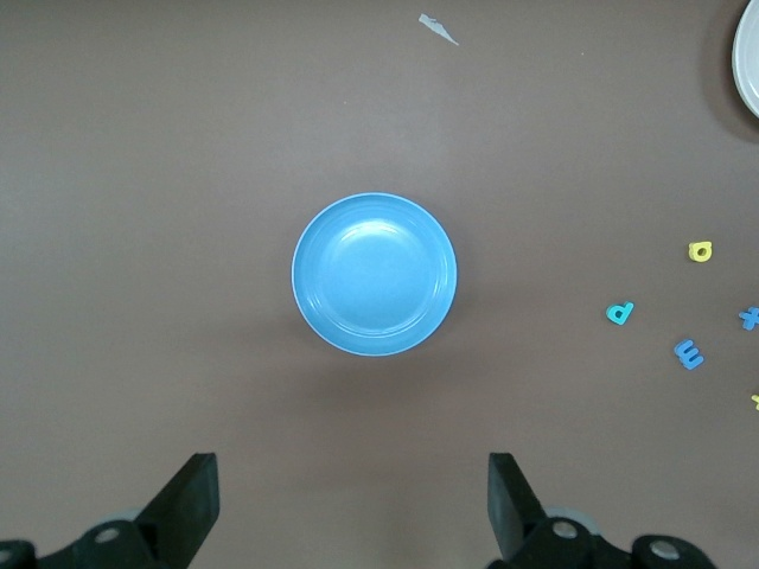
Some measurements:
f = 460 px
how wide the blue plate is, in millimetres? 195 millimetres
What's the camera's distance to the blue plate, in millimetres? 564 millimetres
